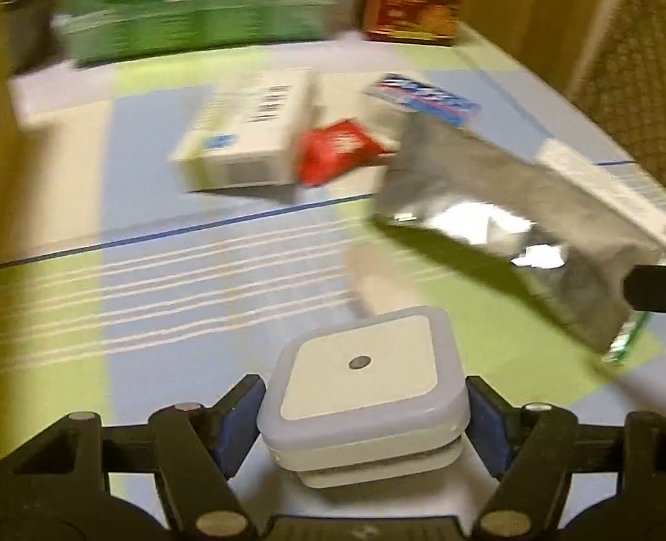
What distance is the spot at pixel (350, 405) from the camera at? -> 12.2 centimeters
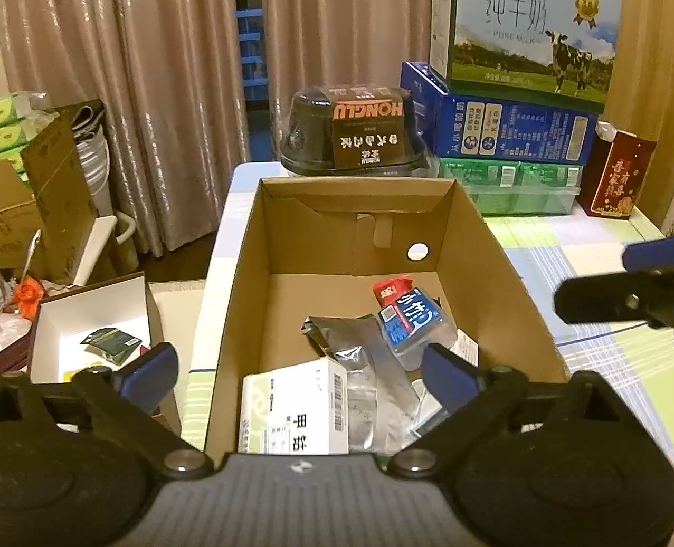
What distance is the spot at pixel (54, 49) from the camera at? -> 107.8 centimeters
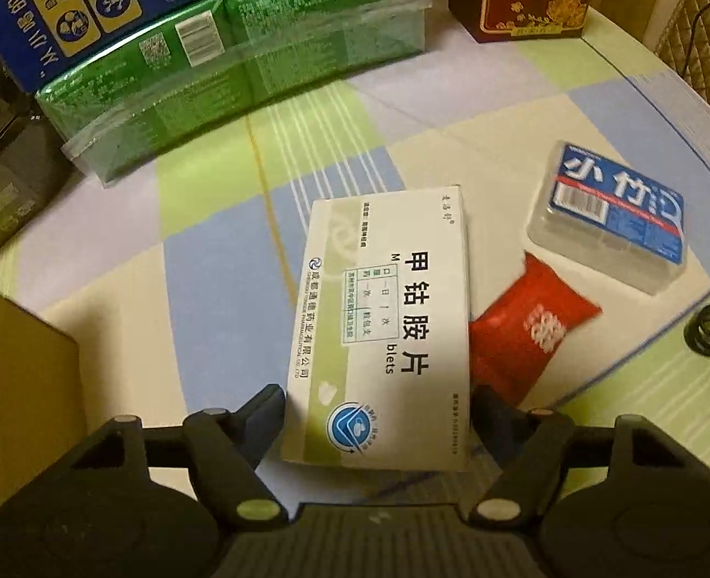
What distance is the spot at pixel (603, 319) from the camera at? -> 17.7 centimeters
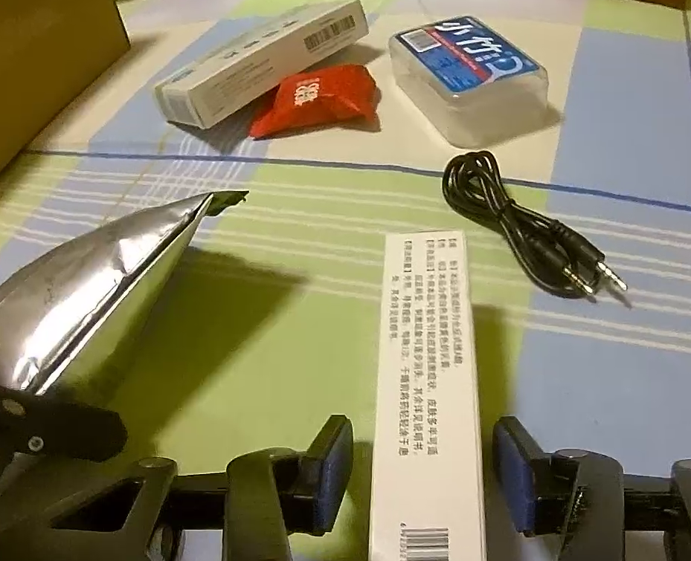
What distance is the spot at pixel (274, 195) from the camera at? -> 26.6 centimeters
